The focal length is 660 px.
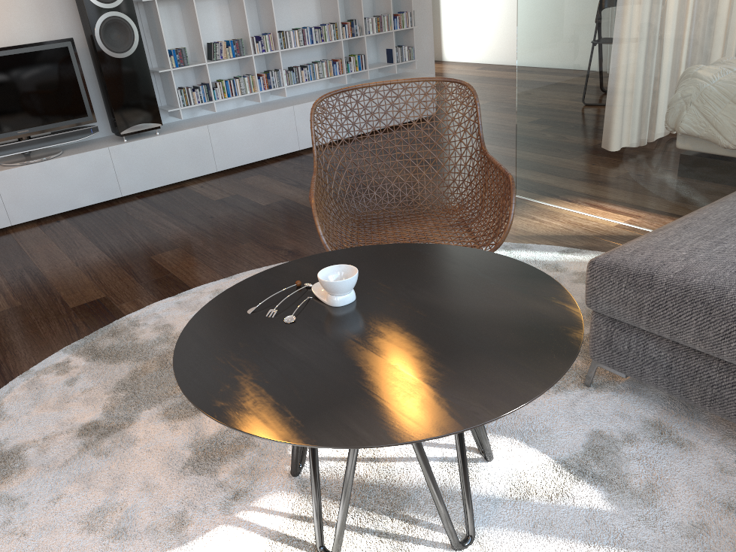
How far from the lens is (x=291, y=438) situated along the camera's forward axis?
1.06 meters

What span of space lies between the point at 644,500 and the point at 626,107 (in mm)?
1867

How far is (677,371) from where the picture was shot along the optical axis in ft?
5.32

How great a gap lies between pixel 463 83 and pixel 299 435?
197cm

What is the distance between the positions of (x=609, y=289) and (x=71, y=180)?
10.9 ft

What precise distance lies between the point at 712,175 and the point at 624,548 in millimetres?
1767

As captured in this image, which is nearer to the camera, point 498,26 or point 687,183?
point 687,183

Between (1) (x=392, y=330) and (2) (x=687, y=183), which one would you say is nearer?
(1) (x=392, y=330)

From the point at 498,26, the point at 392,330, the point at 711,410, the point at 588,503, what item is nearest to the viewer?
the point at 392,330

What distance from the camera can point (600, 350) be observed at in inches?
71.3

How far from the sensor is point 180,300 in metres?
2.71

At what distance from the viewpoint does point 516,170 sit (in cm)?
343

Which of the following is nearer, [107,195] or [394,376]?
[394,376]

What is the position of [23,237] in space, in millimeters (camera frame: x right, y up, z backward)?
(-1894, 211, -3689)

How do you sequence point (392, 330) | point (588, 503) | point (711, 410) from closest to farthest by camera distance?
1. point (392, 330)
2. point (588, 503)
3. point (711, 410)

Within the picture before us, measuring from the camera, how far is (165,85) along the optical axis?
174 inches

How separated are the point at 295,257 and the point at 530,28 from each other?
4.88ft

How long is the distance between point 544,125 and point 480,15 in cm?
501

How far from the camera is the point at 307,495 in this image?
1.59m

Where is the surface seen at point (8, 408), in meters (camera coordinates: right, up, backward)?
(-1.13, -0.42, -2.08)

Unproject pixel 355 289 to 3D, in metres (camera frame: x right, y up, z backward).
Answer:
(-0.03, -0.03, -1.55)

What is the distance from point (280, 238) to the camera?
328cm

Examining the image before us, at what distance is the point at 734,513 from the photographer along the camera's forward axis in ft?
4.63
